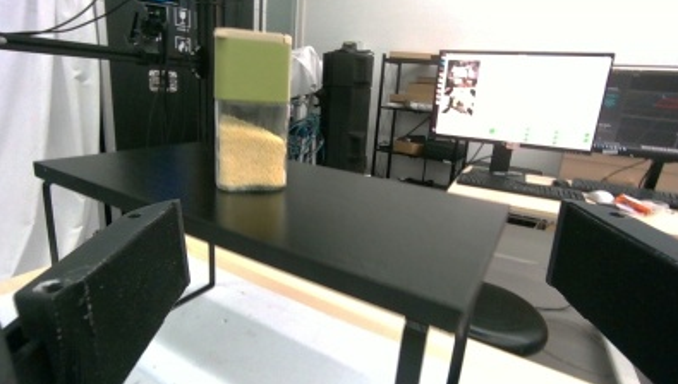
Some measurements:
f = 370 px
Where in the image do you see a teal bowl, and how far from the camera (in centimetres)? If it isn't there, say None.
None
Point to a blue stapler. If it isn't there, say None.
None
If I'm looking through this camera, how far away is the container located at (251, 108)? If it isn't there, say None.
about 29.1 centimetres
